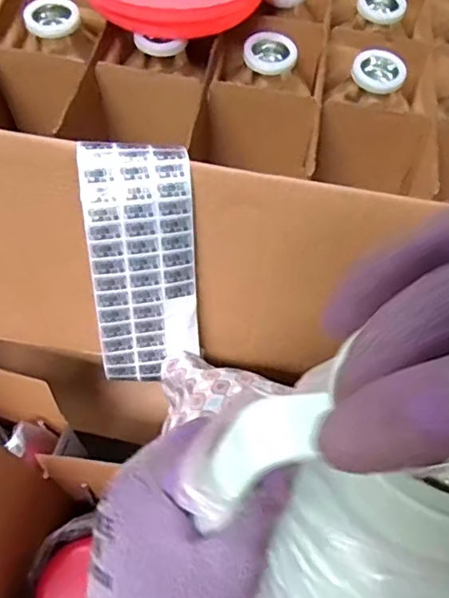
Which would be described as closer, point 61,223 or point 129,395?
point 61,223

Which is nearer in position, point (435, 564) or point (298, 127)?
point (435, 564)

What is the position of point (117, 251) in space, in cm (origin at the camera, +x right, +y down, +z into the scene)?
(-9.7, -4.4, 51.1)

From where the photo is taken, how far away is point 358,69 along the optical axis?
1.908 feet

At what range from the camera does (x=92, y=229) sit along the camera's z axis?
498mm

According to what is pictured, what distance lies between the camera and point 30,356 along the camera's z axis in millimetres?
718

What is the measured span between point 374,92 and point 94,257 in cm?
34.2

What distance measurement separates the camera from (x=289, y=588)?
228mm

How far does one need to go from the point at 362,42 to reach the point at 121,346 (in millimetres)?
432

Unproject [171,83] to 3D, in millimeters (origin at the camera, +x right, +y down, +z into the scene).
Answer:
(-54, -222, 569)

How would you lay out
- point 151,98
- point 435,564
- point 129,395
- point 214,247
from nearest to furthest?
1. point 435,564
2. point 214,247
3. point 151,98
4. point 129,395

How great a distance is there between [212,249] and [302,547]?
34.5 centimetres

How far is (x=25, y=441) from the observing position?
56.8 cm

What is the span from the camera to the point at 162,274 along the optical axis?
530 millimetres

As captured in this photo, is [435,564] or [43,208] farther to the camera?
[43,208]

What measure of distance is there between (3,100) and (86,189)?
220mm

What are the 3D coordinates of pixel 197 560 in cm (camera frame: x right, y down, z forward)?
(-1.0, 9.6, 20.9)

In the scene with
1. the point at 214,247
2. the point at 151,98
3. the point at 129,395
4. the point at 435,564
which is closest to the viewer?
the point at 435,564

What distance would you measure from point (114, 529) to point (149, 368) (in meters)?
0.355

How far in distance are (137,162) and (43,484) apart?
318mm

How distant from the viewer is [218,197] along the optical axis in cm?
50.9

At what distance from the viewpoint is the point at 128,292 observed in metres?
0.529

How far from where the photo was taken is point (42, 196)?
23.52 inches
